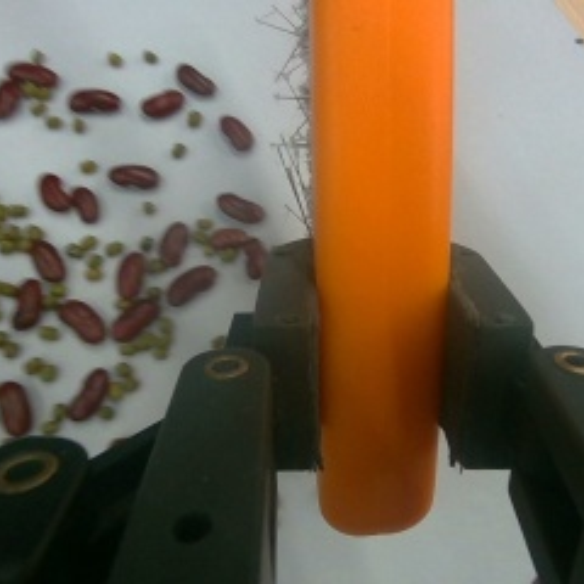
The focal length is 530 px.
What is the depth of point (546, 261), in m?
0.217
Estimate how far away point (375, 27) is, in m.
0.068
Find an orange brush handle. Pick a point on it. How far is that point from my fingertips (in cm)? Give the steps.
Where the fingertips would meet: at (371, 322), depth ≈ 11.2 cm
Orange brush handle: at (383, 42), depth ≈ 6.8 cm
Forward = object depth - fingertip depth = 6.8 - 11.2 = -4.4 cm
Right of the fingertips ≈ -0.2 cm
Down from the fingertips ≈ -3.9 cm
Distance = sqrt(forward^2 + right^2 + down^2) = sqrt((-4.4)^2 + (-0.2)^2 + (-3.9)^2) = 5.9 cm
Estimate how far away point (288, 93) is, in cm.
21.4
